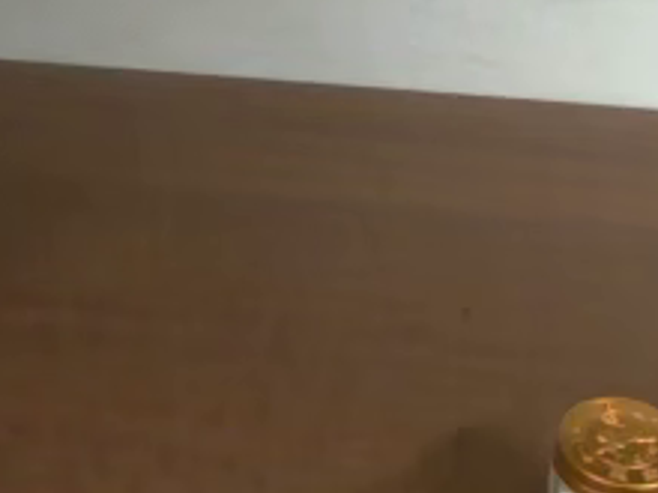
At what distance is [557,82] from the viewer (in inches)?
24.05

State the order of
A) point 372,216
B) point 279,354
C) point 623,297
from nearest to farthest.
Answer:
point 279,354
point 623,297
point 372,216

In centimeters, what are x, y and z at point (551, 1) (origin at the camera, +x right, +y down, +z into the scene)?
(13.8, -15.1, 58.4)

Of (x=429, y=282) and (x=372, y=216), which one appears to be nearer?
(x=429, y=282)

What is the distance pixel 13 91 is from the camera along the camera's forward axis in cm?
64.3

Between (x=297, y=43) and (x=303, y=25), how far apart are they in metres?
0.014

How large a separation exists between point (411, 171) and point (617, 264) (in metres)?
0.133

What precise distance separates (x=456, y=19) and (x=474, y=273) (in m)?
0.221

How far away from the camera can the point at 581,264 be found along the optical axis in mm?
454

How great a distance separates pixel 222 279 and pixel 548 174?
0.197m

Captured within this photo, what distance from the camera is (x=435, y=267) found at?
1.493 feet

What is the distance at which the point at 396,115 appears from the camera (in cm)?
60.3

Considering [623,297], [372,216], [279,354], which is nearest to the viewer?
[279,354]

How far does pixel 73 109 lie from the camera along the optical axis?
618 mm

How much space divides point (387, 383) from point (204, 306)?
0.314 ft

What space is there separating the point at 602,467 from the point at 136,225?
29.0cm

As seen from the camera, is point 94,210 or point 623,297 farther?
point 94,210

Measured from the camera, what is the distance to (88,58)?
2.223ft

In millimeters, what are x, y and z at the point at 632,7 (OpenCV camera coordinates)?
(186, -147, 575)

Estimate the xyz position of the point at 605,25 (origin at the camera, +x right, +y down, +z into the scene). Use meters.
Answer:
(0.172, -0.137, 0.584)

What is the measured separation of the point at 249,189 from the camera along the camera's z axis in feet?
1.712

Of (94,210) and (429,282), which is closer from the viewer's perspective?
(429,282)

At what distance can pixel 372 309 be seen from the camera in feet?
1.405
